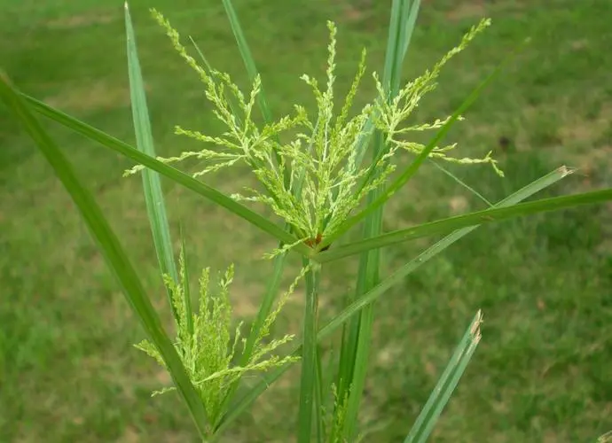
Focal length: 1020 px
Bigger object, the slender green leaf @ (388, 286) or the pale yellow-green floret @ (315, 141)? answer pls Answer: slender green leaf
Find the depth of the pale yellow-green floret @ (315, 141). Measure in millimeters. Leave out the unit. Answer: 297
